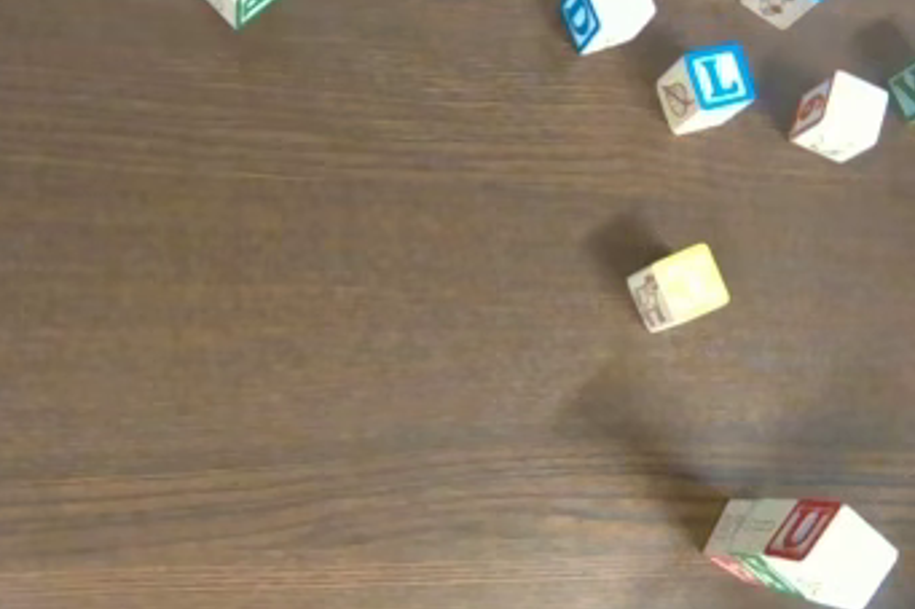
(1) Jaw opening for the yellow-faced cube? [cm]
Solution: Approx. 4.2 centimetres
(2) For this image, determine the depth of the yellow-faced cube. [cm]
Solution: Approx. 40.6 centimetres
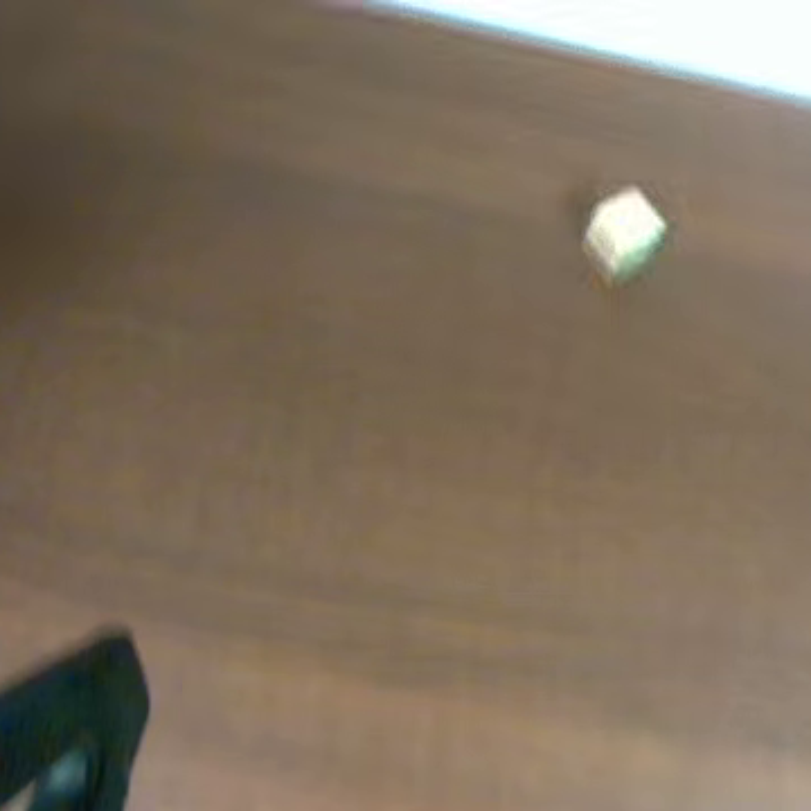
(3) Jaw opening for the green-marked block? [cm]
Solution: Approx. 4.8 centimetres
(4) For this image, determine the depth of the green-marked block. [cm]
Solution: Approx. 41.4 centimetres
